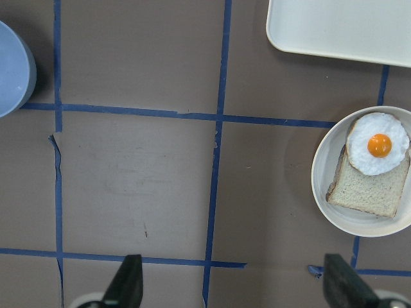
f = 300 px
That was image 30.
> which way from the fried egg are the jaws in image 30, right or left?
left
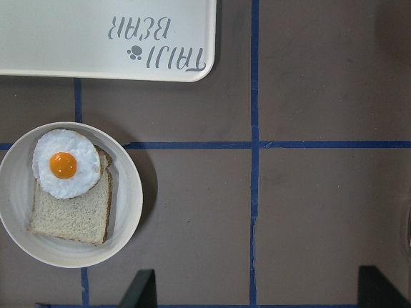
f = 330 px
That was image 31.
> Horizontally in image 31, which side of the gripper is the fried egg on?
left
